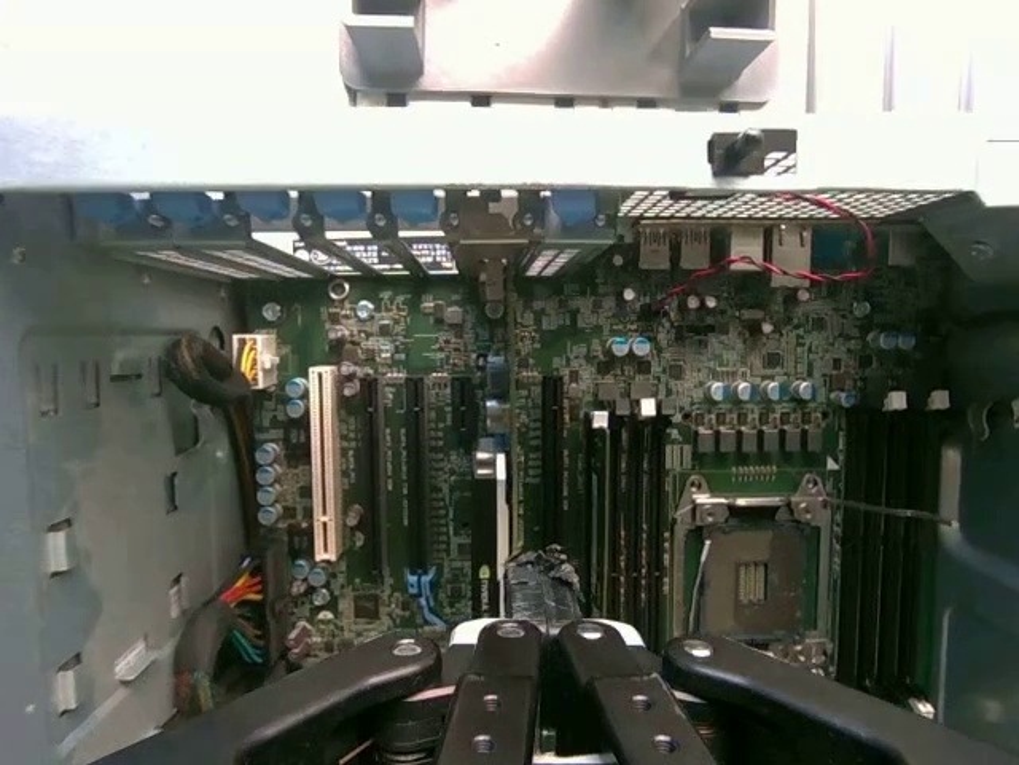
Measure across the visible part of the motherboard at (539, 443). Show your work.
True size ≈ 27.5 cm
Edge pixels: (256, 438), (845, 450)
Size in the image = √((845 - 256)² + (450 - 438)²) = 589 px
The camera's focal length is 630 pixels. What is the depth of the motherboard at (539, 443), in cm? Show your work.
Distance from the camera = focal length × true size / size in the image = 630 × 27.5 / 589 = 29.4 cm
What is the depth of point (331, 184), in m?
0.133
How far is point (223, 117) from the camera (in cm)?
13.0
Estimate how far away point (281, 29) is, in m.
0.288
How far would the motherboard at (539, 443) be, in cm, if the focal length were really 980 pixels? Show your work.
Distance from the camera = focal length × true size / size in the image = 980 × 27.5 / 589 = 45.8 cm
